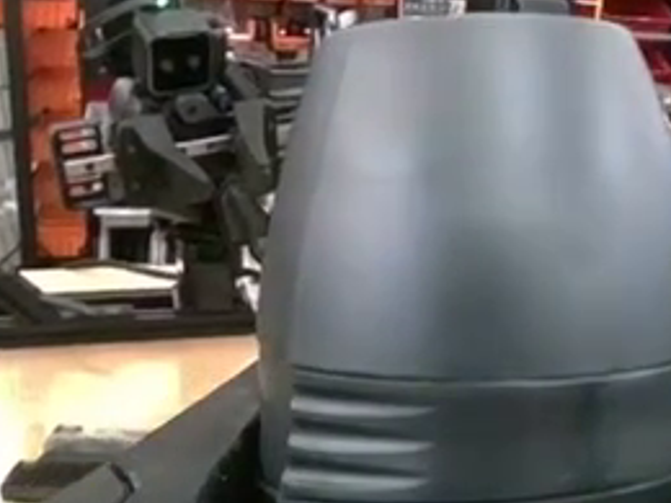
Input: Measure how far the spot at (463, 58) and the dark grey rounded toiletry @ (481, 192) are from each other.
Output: 14 millimetres
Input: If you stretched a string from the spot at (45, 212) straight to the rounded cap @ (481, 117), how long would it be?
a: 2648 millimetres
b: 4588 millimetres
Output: a
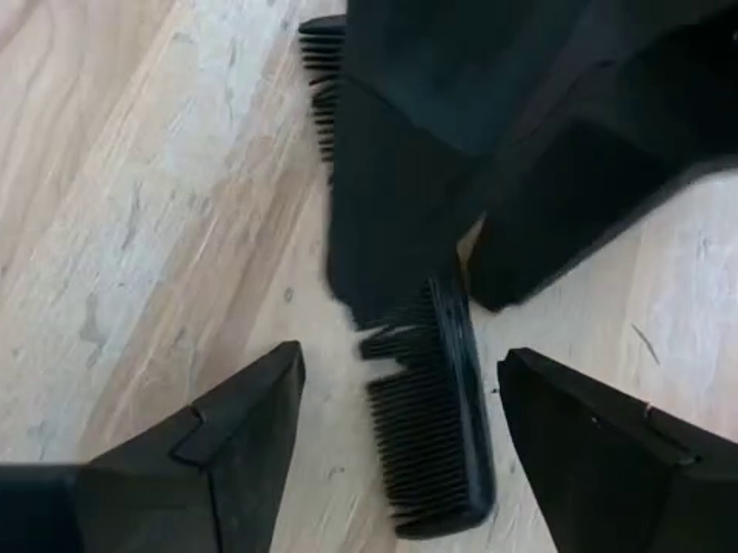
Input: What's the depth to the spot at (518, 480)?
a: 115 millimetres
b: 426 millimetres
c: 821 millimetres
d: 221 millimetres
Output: a
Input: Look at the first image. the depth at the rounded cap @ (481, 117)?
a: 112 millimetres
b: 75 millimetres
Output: b
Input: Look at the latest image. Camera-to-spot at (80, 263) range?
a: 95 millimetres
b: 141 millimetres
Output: a
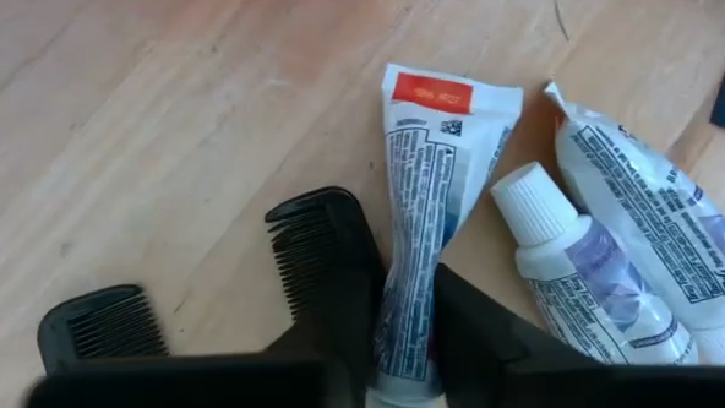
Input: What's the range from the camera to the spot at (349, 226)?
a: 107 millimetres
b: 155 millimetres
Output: a
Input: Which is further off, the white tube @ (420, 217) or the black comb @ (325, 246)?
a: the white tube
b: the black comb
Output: b
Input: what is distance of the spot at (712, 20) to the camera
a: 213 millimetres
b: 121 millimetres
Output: b
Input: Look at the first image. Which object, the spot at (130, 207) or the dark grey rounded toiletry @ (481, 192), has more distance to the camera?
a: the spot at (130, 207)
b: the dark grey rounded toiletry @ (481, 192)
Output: a
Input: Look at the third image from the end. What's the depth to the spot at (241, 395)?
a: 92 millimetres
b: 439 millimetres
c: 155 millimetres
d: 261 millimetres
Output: a
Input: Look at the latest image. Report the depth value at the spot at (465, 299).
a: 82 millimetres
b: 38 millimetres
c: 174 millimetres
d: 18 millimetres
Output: a
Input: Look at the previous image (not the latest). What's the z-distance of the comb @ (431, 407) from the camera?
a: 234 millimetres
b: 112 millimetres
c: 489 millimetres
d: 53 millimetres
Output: b
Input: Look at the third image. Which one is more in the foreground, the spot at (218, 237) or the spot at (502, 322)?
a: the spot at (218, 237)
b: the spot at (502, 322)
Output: b
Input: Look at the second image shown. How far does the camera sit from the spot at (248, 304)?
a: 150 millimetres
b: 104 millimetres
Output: b
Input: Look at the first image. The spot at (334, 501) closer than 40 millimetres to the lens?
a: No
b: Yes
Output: a
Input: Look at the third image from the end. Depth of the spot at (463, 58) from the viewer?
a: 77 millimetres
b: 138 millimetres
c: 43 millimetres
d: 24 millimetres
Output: a
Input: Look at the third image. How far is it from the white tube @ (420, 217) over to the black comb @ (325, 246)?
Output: 32 millimetres
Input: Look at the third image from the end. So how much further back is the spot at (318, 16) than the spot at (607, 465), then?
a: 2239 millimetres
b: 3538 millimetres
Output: a
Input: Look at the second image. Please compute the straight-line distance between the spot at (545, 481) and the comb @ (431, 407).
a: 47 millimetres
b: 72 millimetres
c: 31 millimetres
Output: c
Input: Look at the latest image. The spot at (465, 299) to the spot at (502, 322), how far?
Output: 11 millimetres
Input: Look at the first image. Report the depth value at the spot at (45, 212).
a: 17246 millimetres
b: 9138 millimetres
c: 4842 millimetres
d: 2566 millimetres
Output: d
